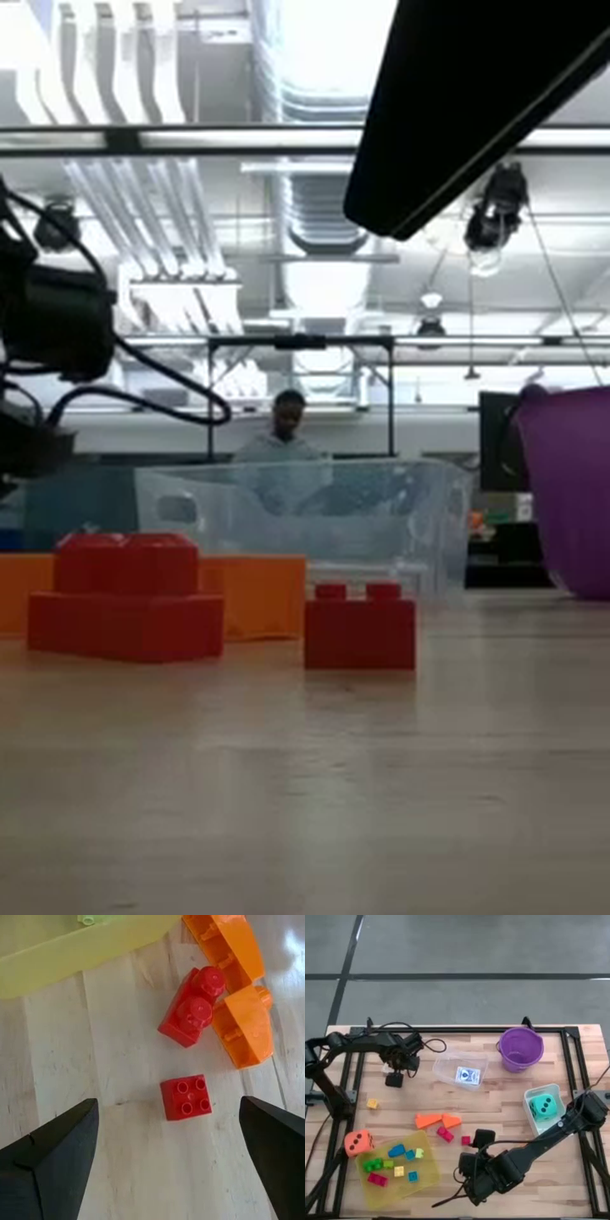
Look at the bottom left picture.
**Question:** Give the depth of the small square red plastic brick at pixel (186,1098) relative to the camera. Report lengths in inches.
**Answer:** 8.4 in

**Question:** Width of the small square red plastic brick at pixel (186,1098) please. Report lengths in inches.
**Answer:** 1.4 in

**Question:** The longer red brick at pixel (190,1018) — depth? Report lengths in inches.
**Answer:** 8.4 in

